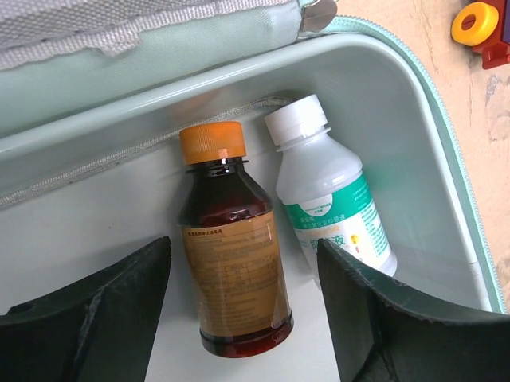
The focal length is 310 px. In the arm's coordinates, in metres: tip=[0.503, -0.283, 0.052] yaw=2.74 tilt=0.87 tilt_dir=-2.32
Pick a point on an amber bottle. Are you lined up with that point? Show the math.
Amber bottle: pixel (225, 220)
Spot straight below the gripper: (242, 244)
Offset right in the picture ≈ -0.014 m
Offset up in the picture ≈ 0.015 m
Picture right, in the arm's axes = (cos(yaw), sin(yaw)) = (cos(2.74), sin(2.74)) = (-0.920, 0.391)
Picture up, in the arm's axes = (-sin(yaw), cos(yaw)) = (-0.391, -0.920)
Move = offset right × picture right + offset up × picture up = -0.014 × (-0.920, 0.391) + 0.015 × (-0.391, -0.920) = (0.007, -0.019) m
New position = tip + move = (0.503, -0.283) + (0.007, -0.019) = (0.510, -0.302) m
Distance to move = √(0.007² + (-0.019)²) = 0.02025 m
Lined up (within 0.02 m)? 0.02025 ≥ 0.02, so no
